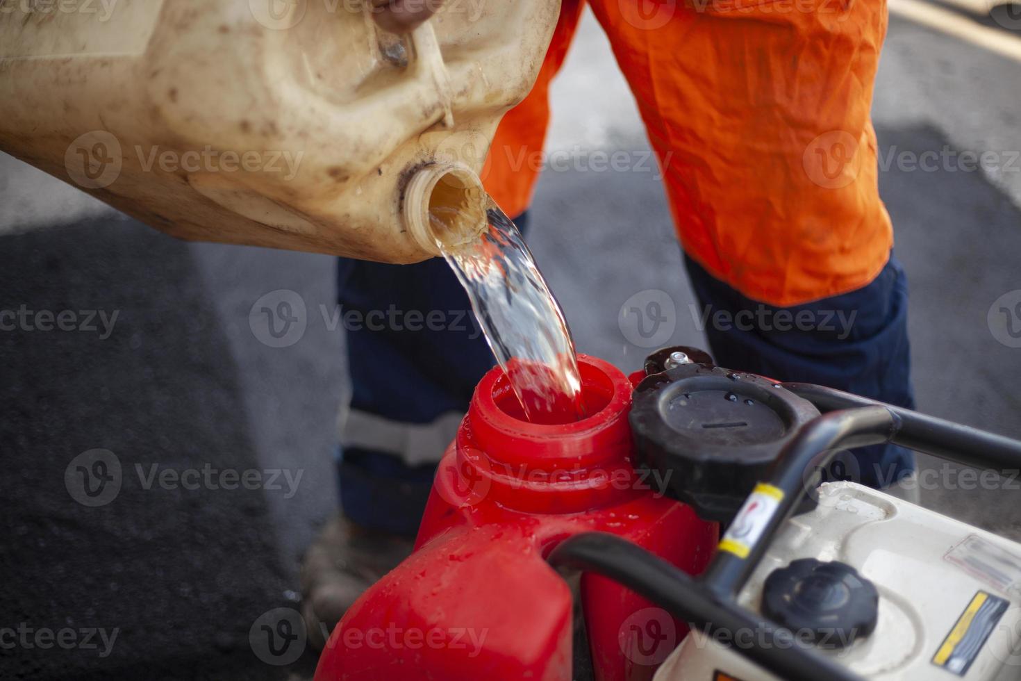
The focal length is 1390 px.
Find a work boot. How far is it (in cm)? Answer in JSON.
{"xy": [343, 572], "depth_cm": 115.0}
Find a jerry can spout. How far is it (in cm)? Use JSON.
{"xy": [444, 206], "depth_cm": 89.2}
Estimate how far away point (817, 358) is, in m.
0.98
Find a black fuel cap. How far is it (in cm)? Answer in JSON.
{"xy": [712, 432], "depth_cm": 76.7}
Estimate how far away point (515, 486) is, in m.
0.79
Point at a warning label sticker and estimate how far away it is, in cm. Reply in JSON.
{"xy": [751, 520], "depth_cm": 69.8}
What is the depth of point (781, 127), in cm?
90.9
